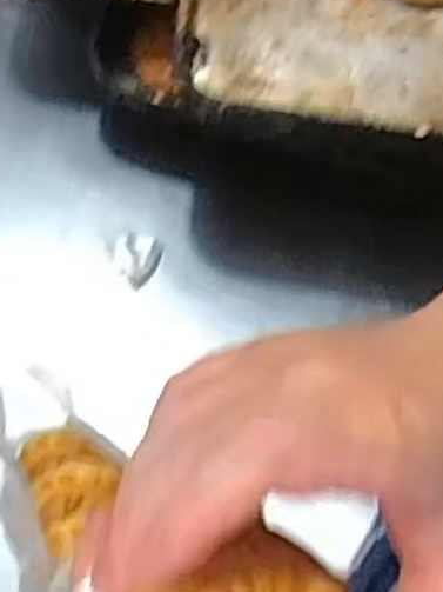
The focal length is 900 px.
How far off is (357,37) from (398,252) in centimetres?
17.2

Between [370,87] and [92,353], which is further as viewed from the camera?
[92,353]

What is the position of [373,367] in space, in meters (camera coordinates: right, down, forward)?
(0.048, 0.022, 0.292)

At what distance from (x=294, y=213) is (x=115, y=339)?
0.521 feet

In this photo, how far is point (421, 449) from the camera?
0.897 ft

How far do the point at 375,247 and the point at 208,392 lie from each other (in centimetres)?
39.6

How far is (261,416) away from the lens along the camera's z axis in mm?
262

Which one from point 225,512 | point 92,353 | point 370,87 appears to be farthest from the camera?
point 92,353

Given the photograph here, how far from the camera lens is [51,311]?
65.9 centimetres

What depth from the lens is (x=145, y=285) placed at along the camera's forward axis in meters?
0.656

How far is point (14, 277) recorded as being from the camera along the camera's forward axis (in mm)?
659

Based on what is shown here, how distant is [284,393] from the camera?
269 mm

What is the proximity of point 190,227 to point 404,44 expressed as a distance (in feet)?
0.642

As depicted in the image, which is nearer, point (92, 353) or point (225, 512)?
point (225, 512)

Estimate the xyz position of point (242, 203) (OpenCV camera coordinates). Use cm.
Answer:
(1.5, -6.9, 65.5)

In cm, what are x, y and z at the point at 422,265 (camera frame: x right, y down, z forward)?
(14.7, -2.4, 66.7)

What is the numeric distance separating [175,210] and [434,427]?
1.309ft

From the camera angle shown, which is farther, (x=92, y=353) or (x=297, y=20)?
(x=92, y=353)

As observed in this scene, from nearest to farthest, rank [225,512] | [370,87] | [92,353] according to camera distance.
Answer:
[225,512] < [370,87] < [92,353]

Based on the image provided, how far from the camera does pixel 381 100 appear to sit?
0.549 metres

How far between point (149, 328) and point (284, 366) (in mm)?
379

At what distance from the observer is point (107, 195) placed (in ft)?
2.189

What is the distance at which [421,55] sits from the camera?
571 millimetres
